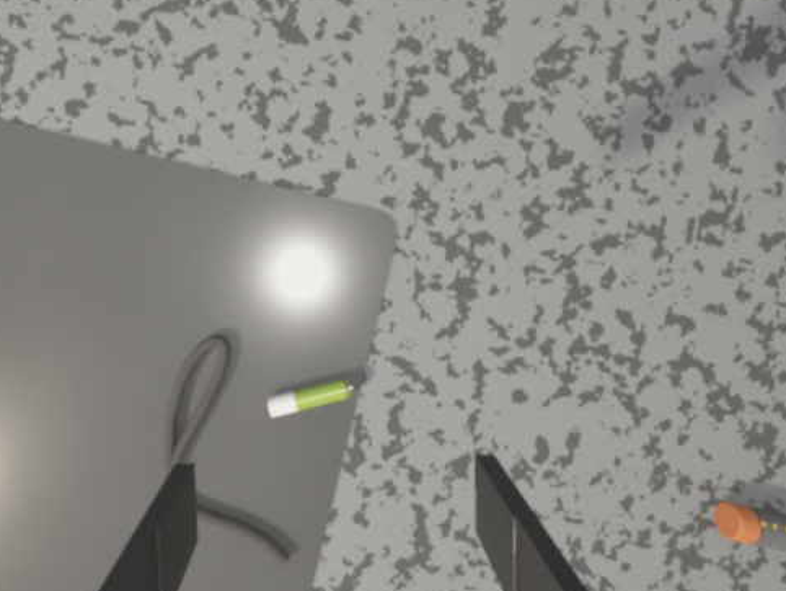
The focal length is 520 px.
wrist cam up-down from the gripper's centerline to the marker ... down: 4in
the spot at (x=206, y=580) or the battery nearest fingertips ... the battery
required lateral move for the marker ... right
